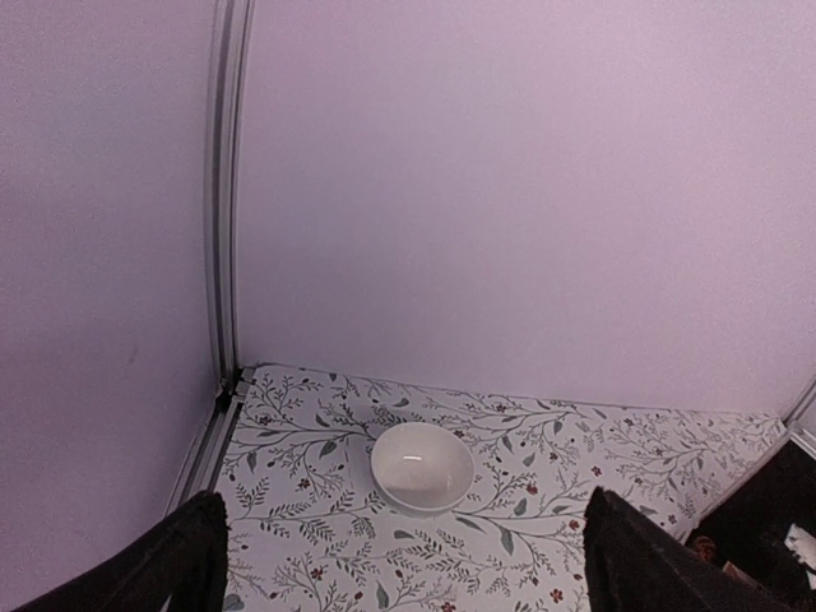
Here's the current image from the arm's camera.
| the bowl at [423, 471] left/right from fingers | Right by 2.2 cm. |
| TCP approach offset of the bowl | 28.9 cm. |
